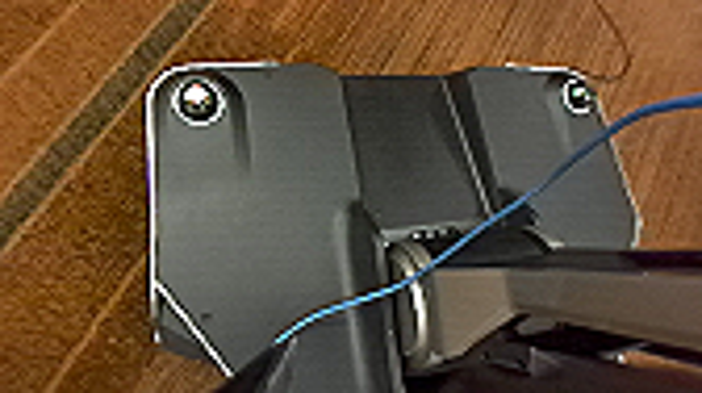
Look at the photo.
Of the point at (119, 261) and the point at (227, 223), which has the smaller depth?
the point at (227, 223)

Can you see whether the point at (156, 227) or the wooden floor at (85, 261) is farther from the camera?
the wooden floor at (85, 261)

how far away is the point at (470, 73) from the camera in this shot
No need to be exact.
54 cm

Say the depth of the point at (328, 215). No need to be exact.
42 cm

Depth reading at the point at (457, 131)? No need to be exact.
55 cm

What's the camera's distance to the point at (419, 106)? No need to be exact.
55 cm

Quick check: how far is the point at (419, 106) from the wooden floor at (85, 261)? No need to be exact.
59 cm

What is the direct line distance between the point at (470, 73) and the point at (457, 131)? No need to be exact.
8 cm

